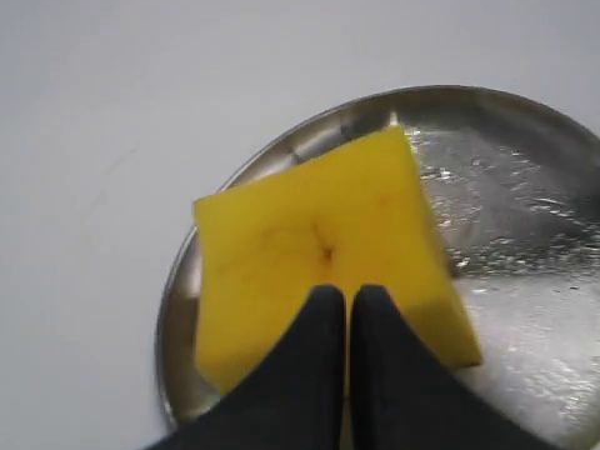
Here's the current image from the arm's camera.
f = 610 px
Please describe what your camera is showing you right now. A yellow, block-shaped object rests in a round, shiny metal dish on a plain, pale surface. The dark fingers of my gripper reach in from the bottom of the view, in front of the yellow object.
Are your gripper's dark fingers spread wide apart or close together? Close together
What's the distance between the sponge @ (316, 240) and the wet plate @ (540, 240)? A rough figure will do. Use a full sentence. Going straight from the sponge @ (316, 240) to the wet plate @ (540, 240) covers 5 inches.
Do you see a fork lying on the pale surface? No, there is no fork in view.
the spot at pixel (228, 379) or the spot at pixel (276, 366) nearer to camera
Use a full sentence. Between the spot at pixel (228, 379) and the spot at pixel (276, 366), the one closer to the camera is the spot at pixel (276, 366).
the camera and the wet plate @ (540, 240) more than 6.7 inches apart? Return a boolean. true
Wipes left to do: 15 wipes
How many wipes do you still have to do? I still have 15 wipes left to do.
